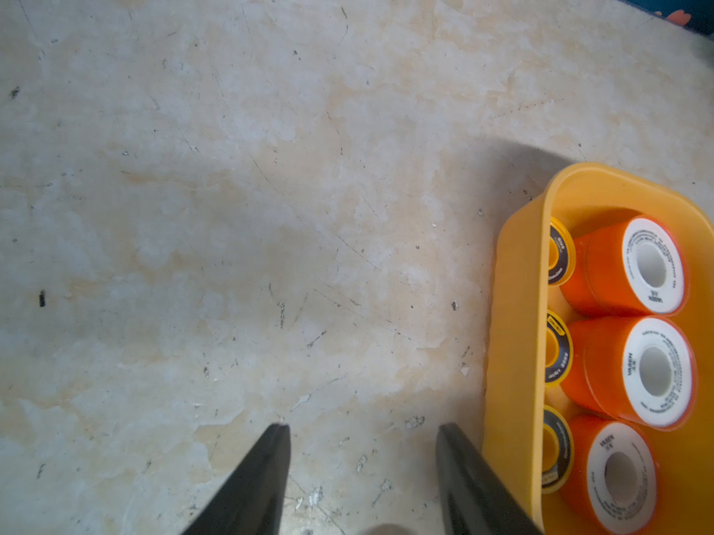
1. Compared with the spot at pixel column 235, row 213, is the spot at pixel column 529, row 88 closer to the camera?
no
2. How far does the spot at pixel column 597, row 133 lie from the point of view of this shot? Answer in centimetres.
around 29.6 centimeters
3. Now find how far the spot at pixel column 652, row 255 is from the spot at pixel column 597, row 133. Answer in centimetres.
around 14.7 centimeters
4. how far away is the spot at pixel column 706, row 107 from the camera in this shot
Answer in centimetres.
around 34.0 centimeters
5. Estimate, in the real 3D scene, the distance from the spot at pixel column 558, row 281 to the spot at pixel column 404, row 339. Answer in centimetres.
around 13.0 centimeters
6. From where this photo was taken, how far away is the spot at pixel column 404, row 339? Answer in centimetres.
around 21.7 centimeters
